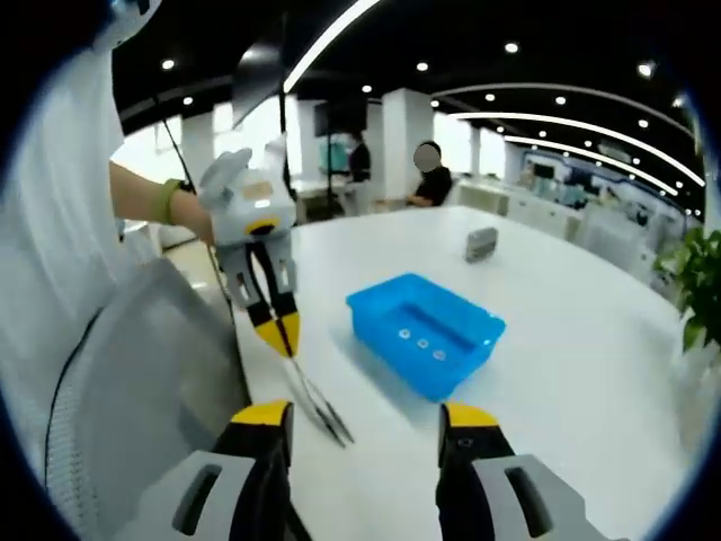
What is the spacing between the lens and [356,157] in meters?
2.266

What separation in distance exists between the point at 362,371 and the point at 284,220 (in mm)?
181

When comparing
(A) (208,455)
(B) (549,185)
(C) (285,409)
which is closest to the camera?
(A) (208,455)

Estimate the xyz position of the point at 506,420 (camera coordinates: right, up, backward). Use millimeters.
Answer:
(147, -138, -186)

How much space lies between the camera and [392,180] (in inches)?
154.06

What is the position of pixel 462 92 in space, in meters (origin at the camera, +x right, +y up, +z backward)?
(1.866, 3.681, -3.117)

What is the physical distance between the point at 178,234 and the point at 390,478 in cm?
471.9

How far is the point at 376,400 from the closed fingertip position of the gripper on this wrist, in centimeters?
11.5

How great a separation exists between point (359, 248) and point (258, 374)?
421 mm

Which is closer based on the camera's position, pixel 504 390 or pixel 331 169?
pixel 504 390

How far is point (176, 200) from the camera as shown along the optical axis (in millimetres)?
212

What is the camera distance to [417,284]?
1.129 feet

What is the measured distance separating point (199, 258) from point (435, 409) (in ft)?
11.464

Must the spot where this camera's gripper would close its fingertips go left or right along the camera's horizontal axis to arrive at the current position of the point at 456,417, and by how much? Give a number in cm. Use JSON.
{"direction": "right", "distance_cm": 3.5}

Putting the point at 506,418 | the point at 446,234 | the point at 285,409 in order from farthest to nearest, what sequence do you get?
the point at 446,234, the point at 506,418, the point at 285,409

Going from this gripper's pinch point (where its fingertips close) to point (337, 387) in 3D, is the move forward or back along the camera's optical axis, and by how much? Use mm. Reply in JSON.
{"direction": "forward", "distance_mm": 116}

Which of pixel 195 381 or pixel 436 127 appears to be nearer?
pixel 195 381

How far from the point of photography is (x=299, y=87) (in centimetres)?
295.1

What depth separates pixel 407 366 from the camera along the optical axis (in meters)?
0.234

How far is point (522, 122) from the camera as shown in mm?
3661

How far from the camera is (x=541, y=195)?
3.886 m

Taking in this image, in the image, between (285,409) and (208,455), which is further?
(285,409)

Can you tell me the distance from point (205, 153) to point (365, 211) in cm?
307.1

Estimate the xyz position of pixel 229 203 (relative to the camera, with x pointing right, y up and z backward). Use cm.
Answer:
(-10.8, 6.7, -16.1)

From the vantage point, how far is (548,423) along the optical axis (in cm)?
16.8

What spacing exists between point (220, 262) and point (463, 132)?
20.734 ft

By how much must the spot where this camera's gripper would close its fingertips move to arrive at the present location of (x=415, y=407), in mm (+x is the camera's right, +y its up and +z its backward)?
(48, -60, -90)
